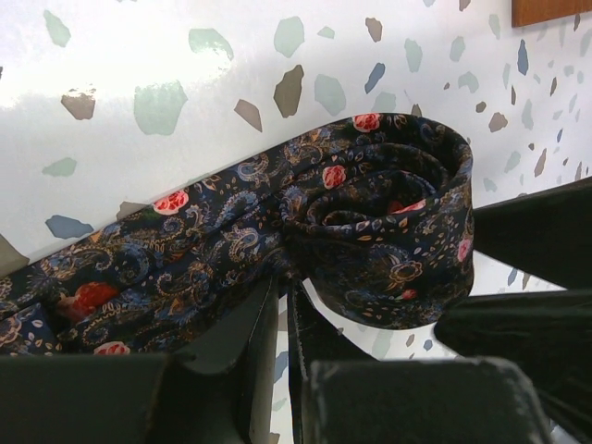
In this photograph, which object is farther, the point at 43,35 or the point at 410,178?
the point at 410,178

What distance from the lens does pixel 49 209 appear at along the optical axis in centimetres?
10.5

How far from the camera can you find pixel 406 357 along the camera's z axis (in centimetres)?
22.3

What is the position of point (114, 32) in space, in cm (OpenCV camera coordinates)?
(-5.5, -5.6, 10.5)

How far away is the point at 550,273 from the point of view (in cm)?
14.6

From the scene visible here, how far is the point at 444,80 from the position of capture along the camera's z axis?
189mm

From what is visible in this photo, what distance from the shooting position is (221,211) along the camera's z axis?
129 mm

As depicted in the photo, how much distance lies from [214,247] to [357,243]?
51 mm

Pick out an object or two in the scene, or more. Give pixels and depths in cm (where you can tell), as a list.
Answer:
- flat tie (139, 268)
- roll (388, 217): 10.3 cm

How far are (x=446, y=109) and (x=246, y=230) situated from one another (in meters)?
0.134

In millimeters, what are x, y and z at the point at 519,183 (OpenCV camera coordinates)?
(156, -30, 256)

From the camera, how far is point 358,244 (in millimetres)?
108

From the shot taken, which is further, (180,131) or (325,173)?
(325,173)

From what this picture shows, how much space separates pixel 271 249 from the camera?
136 millimetres

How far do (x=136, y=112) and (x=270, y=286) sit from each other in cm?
7.2

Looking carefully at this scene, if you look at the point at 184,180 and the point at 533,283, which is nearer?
the point at 184,180

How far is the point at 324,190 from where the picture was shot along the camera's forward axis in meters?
0.145
